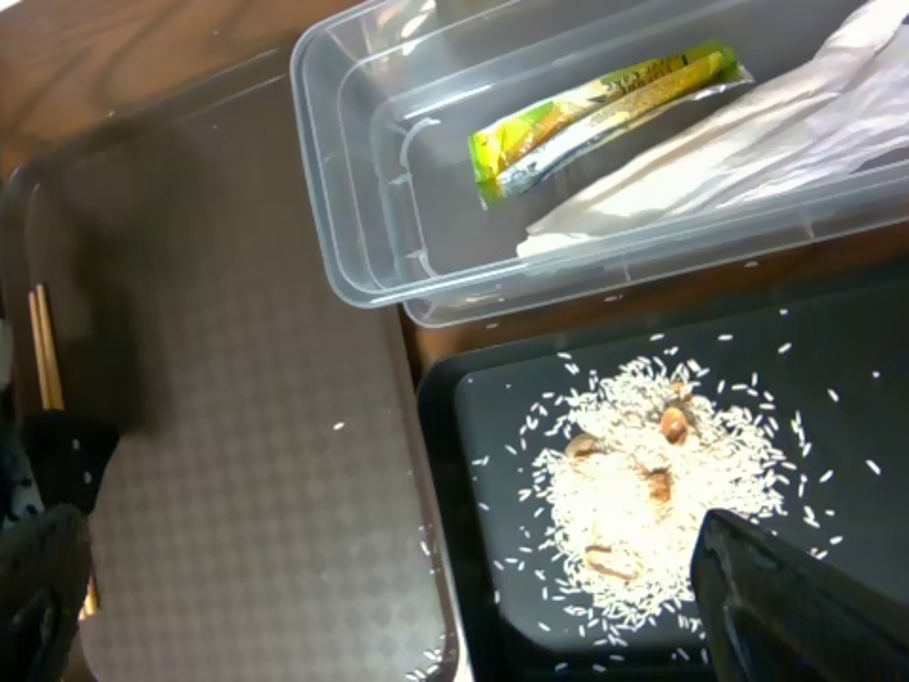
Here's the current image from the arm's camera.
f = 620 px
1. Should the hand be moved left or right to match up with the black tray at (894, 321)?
right
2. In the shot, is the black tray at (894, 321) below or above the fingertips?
above
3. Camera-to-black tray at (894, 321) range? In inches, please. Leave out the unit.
10.9
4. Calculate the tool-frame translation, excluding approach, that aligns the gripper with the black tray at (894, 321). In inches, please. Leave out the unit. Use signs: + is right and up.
(9.1, -1.5)
